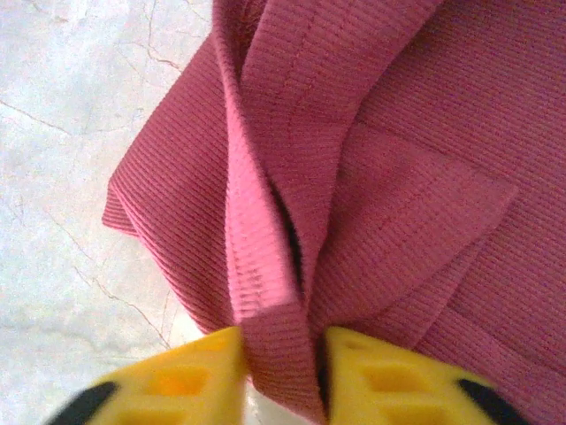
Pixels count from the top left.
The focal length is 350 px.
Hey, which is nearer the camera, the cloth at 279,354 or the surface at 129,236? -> The cloth at 279,354.
